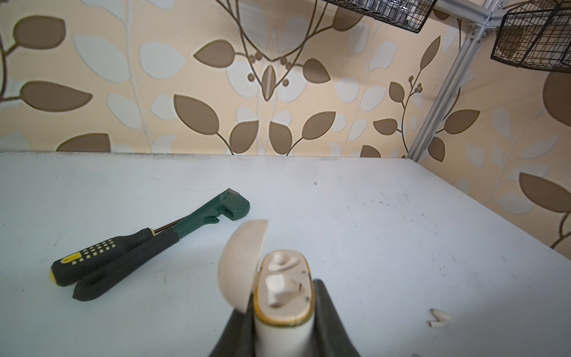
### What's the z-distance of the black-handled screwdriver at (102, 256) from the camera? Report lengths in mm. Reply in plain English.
The black-handled screwdriver at (102, 256) sits 223 millimeters from the camera.

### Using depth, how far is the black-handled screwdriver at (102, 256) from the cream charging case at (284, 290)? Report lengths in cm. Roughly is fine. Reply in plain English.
Taking depth into account, the black-handled screwdriver at (102, 256) and the cream charging case at (284, 290) are 26 centimeters apart.

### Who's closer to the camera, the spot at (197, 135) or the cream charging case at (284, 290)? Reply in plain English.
For the spot at (197, 135) versus the cream charging case at (284, 290), closer to the camera is the cream charging case at (284, 290).

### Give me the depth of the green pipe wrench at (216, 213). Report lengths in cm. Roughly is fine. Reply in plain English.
The green pipe wrench at (216, 213) lies at roughly 31 centimeters from the camera.

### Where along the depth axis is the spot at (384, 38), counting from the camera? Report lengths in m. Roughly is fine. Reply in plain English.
The camera is separated from the spot at (384, 38) by 0.52 meters.

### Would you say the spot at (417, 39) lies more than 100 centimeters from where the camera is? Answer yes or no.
no

